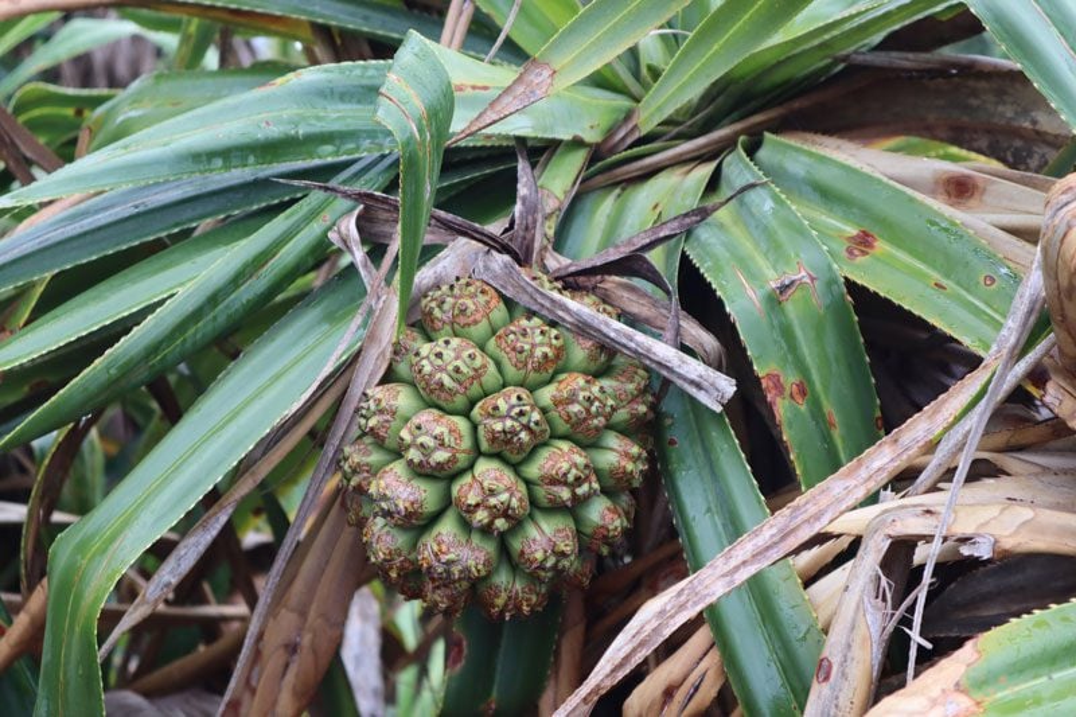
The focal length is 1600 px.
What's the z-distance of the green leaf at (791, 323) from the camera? 924 millimeters
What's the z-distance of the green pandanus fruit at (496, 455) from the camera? 891 millimeters
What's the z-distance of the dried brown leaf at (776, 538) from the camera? 804 millimeters
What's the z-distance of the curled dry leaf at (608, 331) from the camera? 903 millimeters
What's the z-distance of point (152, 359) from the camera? 977 millimeters
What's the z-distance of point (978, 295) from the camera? 908 millimeters
